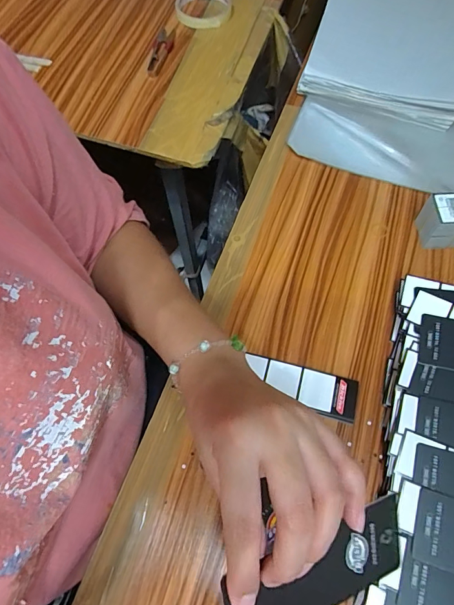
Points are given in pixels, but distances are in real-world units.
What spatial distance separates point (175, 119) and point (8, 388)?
418mm

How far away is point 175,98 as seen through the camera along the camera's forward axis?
51.8cm

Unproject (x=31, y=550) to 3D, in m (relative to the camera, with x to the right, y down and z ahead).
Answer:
(-0.109, 0.139, 0.212)

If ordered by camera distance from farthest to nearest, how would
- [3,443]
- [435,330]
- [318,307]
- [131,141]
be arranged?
[131,141], [318,307], [435,330], [3,443]

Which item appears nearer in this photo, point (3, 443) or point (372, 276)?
point (3, 443)

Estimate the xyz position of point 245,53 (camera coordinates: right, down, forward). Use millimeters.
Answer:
(28, -358, 545)

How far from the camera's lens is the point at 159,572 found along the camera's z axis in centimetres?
29.3

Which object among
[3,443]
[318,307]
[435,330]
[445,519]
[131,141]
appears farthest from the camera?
[131,141]

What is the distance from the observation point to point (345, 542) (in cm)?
19.8

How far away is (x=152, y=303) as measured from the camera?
293 millimetres

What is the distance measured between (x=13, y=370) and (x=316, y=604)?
197 millimetres

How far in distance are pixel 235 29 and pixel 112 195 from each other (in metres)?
0.420

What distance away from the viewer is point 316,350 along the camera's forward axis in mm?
369

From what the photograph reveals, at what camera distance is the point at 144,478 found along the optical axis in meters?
0.324

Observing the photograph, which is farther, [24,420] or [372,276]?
[372,276]

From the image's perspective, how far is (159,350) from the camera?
276mm

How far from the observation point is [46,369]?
206 millimetres

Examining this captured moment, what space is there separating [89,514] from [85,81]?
537 millimetres

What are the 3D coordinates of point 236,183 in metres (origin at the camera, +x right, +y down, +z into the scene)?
(0.017, -0.196, 0.620)

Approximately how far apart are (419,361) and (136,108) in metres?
0.471

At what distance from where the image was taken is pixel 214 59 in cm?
56.0

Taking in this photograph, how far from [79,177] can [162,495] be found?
0.262 m

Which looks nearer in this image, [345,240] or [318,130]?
[345,240]
